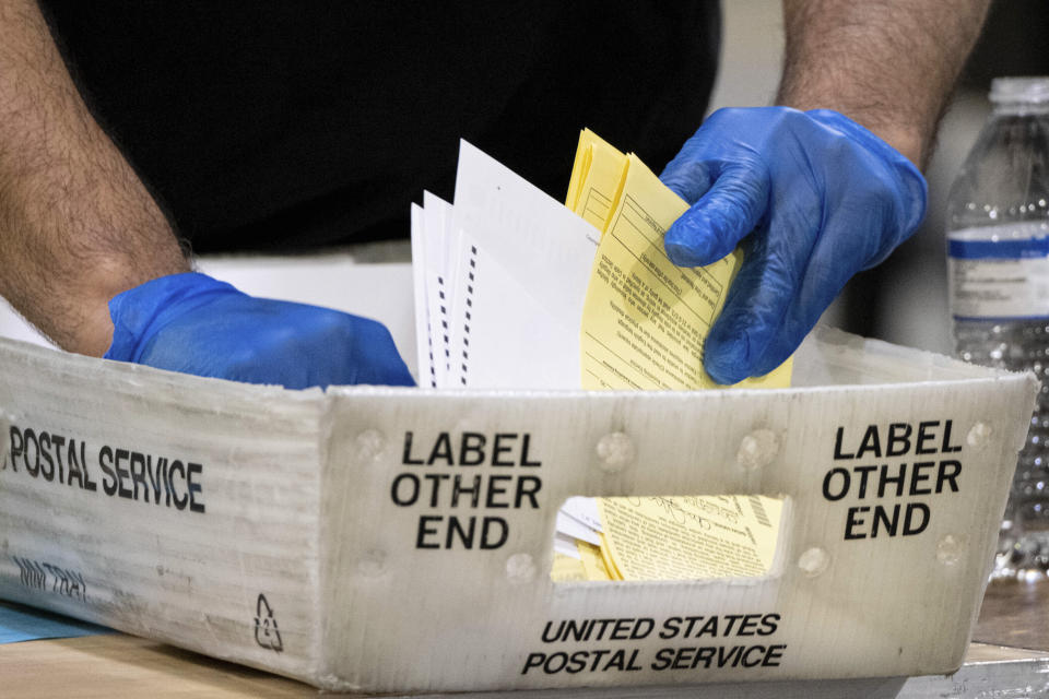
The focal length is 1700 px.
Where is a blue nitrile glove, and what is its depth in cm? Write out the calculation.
Position in the image: (248, 335)
Opposite edges: (110, 314), (403, 362)
Apparent size = √((403 - 110)² + (362 - 314)²) = 297 px
Real size ≈ 14.0 cm
Depth = focal length · real size / apparent size = 1700 · 14.0 / 297 = 80.1 cm
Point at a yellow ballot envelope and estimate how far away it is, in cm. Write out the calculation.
Position in the image: (645, 282)
Opposite edges: (588, 129), (682, 389)
Apparent size = √((682 - 588)² + (389 - 129)²) = 276 px
Real size ≈ 13.1 cm
Depth = focal length · real size / apparent size = 1700 · 13.1 / 276 = 80.7 cm
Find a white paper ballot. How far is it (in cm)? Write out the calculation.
Position in the image: (499, 281)
Opposite edges: (484, 154), (510, 386)
Apparent size = √((510 - 484)² + (386 - 154)²) = 233 px
Real size ≈ 10.7 cm
Depth = focal length · real size / apparent size = 1700 · 10.7 / 233 = 78.1 cm
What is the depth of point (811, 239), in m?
0.909
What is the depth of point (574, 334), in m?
0.800
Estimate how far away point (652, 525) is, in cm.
80.7
